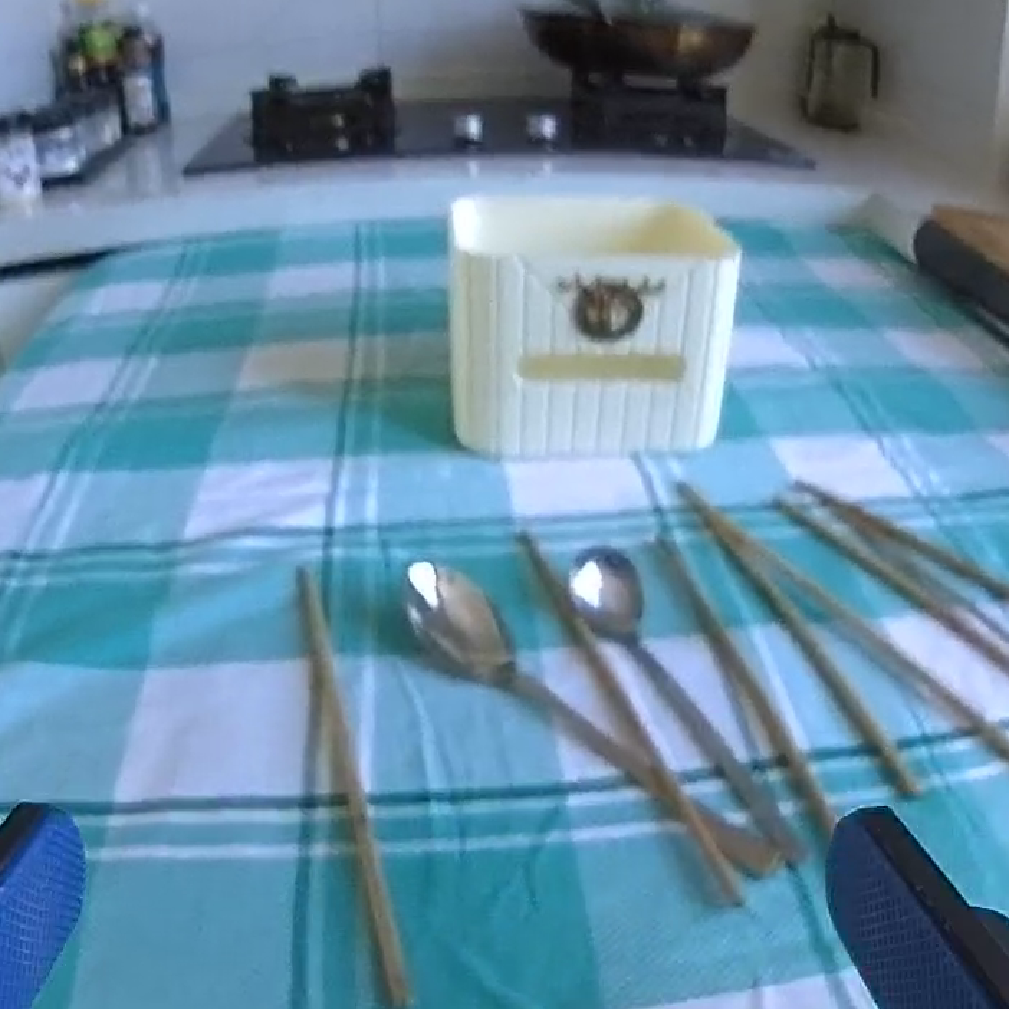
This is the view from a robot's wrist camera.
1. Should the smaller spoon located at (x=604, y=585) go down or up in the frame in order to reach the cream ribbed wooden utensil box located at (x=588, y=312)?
up
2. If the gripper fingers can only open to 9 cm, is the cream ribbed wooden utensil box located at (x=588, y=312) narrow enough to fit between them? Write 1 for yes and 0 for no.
0
